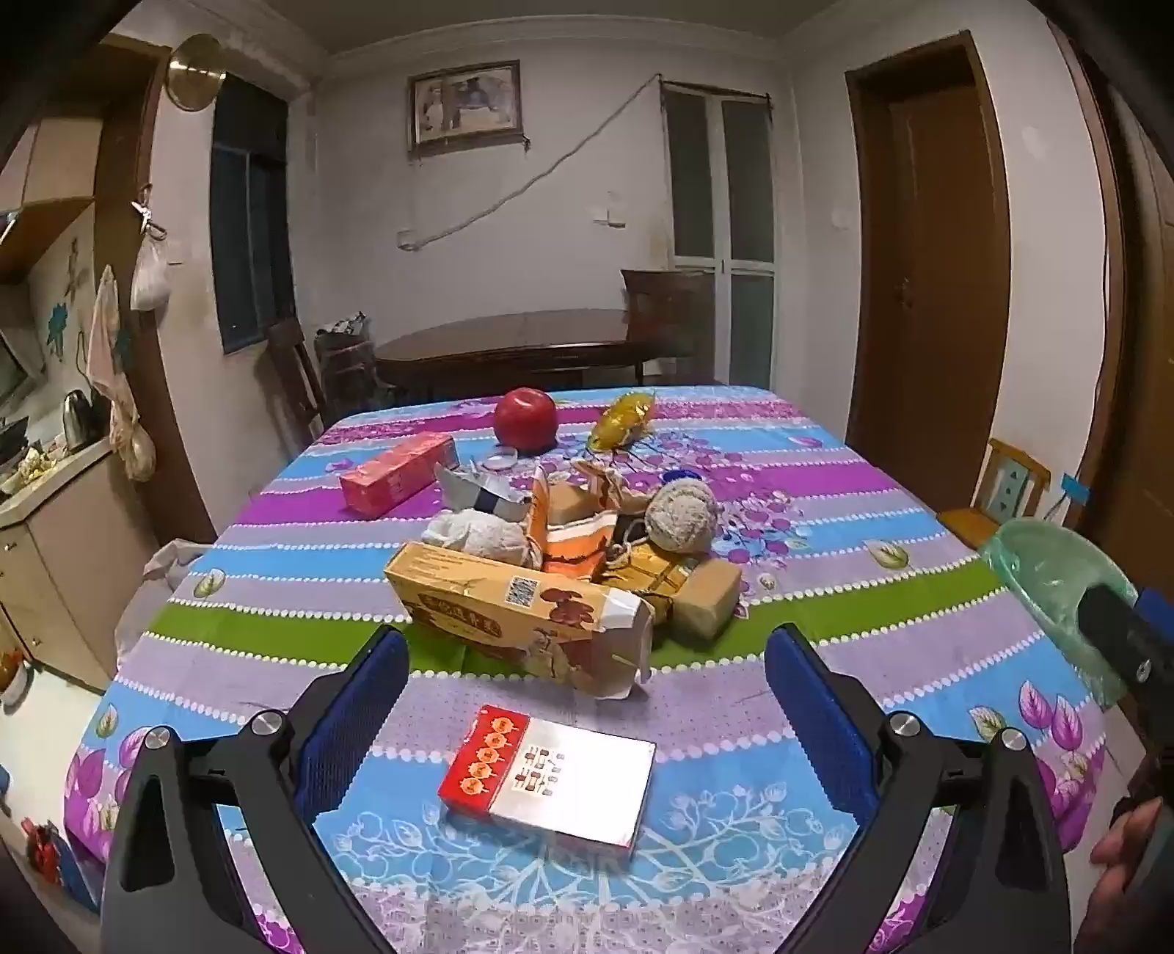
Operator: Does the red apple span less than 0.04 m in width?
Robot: no
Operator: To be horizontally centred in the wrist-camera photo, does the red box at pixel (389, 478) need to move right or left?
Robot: right
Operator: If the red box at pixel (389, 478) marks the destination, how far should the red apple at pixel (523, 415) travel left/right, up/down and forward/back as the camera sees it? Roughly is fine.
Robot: left: 0.12 m; down: 0.07 m; back: 0.08 m
